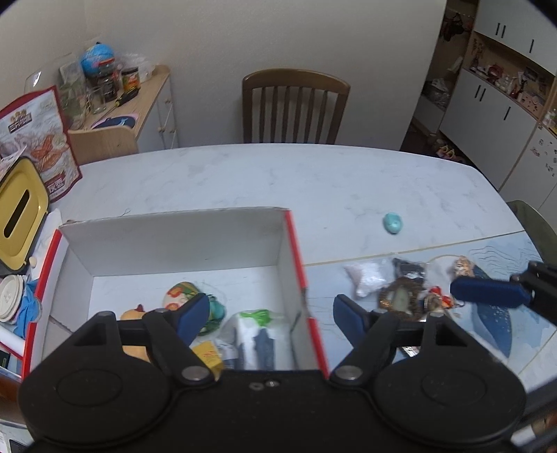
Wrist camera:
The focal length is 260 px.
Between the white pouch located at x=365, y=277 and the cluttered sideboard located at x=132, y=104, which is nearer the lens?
The white pouch.
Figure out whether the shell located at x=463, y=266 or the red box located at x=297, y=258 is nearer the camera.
The red box.
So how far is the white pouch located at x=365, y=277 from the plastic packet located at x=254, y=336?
166 mm.
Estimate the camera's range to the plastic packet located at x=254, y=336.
242 mm.
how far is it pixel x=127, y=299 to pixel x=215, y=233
155 mm.
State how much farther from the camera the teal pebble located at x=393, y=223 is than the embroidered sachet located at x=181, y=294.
134 mm.
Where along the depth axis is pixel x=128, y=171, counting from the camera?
456 mm.
